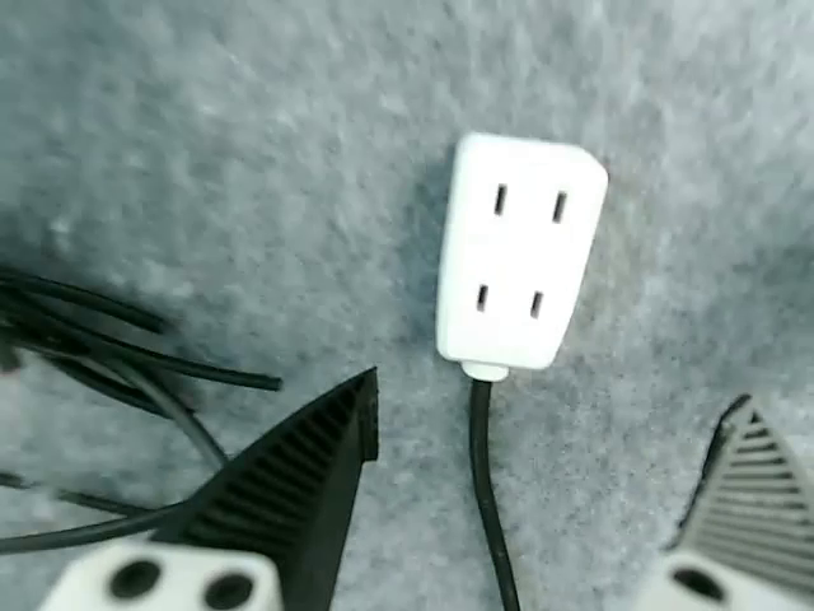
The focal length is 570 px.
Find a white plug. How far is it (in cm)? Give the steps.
Pixel: (527, 197)
Endpoints: (442, 249), (583, 271)
Size in the image = √((583 − 442)² + (271 − 249)²) = 143 px
Actual size ≈ 3.0 cm
Depth = focal length × actual size / size in the image = 570 × 3.0 / 143 = 12.0 cm
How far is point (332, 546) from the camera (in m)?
0.099
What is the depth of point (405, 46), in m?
0.122
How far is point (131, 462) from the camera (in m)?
0.172
